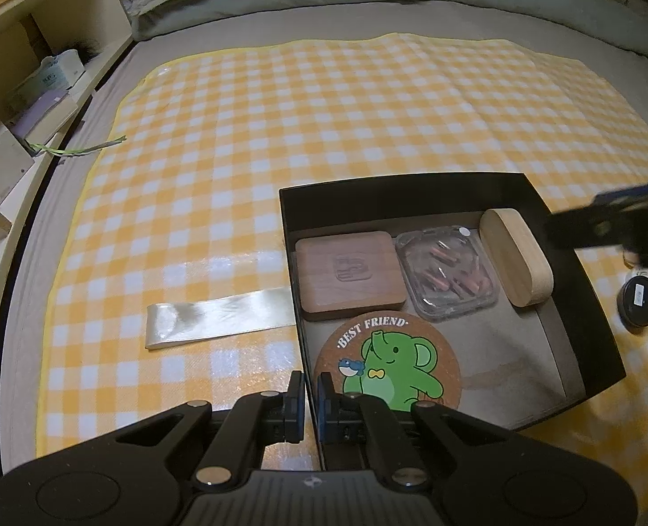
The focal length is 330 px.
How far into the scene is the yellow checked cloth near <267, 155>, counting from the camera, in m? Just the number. 0.333
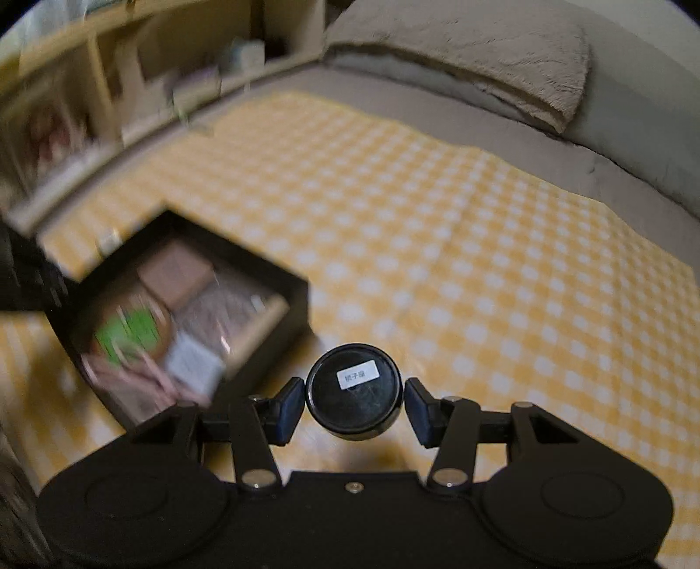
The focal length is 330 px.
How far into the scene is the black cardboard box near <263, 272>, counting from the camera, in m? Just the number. 0.275
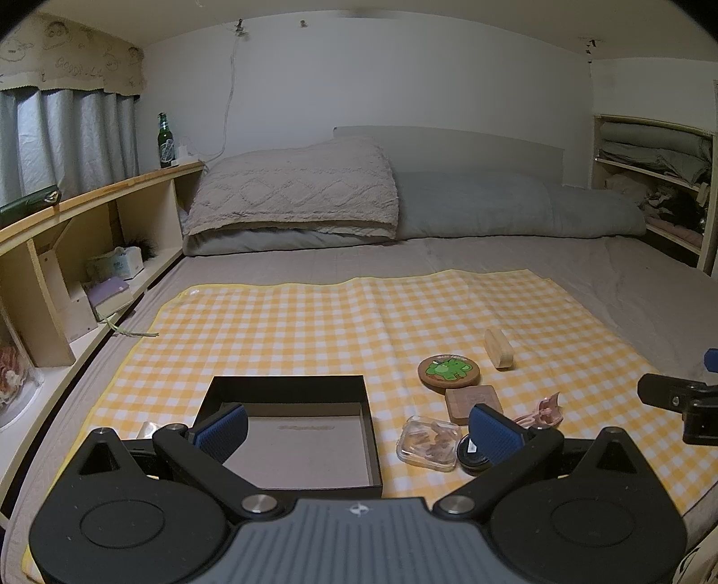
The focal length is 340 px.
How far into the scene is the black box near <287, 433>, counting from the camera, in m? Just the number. 0.405
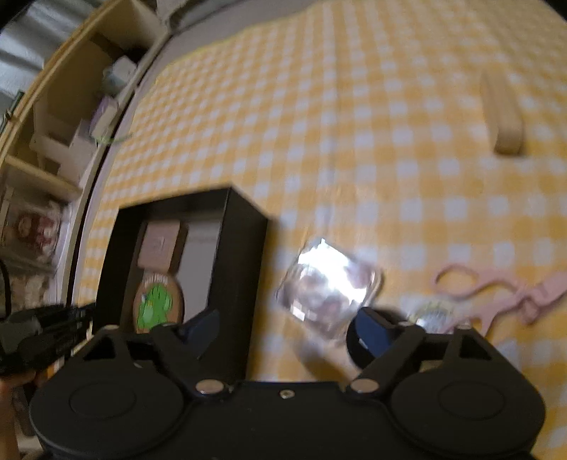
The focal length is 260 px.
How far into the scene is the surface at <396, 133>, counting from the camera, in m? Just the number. 0.229
